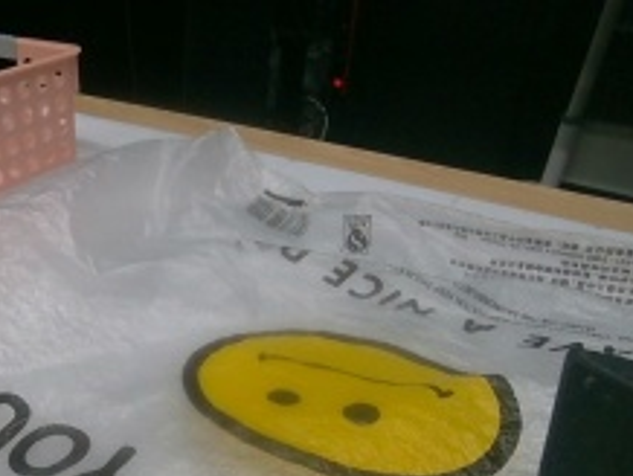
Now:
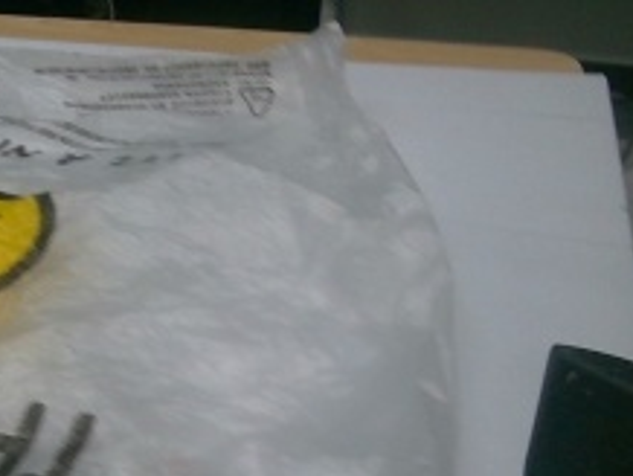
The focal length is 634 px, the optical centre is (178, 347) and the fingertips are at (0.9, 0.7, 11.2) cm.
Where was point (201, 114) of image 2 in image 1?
[615, 301]
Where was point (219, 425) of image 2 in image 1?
out of view
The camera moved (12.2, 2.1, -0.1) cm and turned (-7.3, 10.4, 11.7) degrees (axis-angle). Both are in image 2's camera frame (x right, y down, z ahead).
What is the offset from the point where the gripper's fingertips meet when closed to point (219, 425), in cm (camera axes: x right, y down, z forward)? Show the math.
In image 1: out of view, so can't triangulate
Estimated depth ≈ 17.7 cm
Right of the camera = (x - centre x) * depth / focal length = (219 - 178) * 17.7 / 634 = 1.1 cm
Down from the camera = (y - centre y) * depth / focal length = (425 - 347) * 17.7 / 634 = 2.2 cm
Offset = (right, down, depth) - fingertips = (1.1, 2.2, 17.7) - (0.9, 0.7, 11.2) = (0.2, 1.5, 6.5) cm
Is that point where the fingertips would close? no
